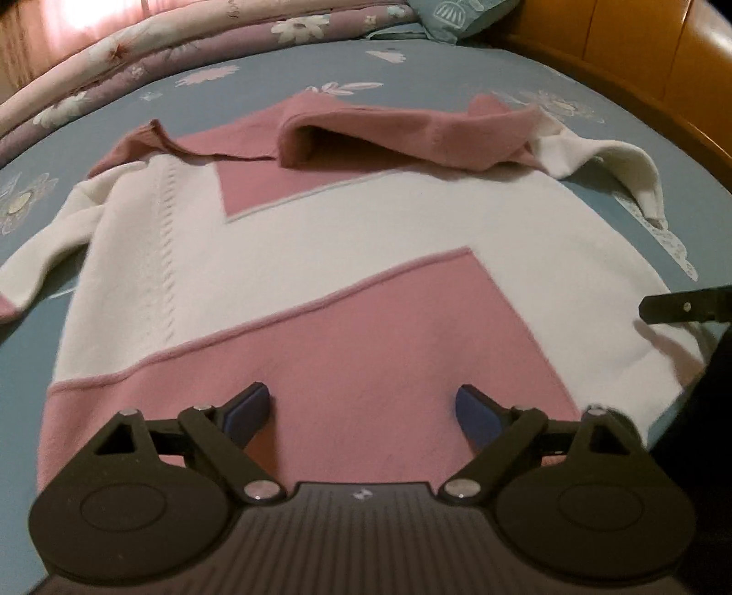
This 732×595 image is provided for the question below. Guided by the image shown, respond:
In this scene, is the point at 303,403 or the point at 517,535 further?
the point at 303,403

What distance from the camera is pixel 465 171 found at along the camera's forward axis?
0.868ft

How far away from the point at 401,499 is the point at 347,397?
3.77 inches

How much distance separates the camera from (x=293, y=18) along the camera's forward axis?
0.67m

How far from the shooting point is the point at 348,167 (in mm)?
268

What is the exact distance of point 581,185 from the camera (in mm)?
282

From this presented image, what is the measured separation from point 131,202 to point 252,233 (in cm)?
10.7

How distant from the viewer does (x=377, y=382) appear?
0.515 ft

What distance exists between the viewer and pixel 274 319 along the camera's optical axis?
6.95 inches

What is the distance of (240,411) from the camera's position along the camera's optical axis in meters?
0.11

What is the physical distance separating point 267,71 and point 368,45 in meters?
0.30

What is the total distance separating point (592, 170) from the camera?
30.5 centimetres

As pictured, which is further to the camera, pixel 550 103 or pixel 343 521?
pixel 550 103

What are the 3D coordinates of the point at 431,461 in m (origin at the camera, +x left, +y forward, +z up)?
(-0.030, 0.135, -0.067)

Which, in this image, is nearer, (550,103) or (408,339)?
(408,339)

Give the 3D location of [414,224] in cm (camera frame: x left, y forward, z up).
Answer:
(-3.5, 22.2, 5.6)

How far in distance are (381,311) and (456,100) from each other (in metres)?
0.39

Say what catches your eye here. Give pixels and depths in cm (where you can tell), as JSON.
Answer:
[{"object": "blue flowered bedsheet", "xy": [411, 73], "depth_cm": 48.3}, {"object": "quilt", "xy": [151, 50]}, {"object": "pillow", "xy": [451, 16]}, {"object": "pink-and-white sweater", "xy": [320, 256], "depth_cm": 20.5}]
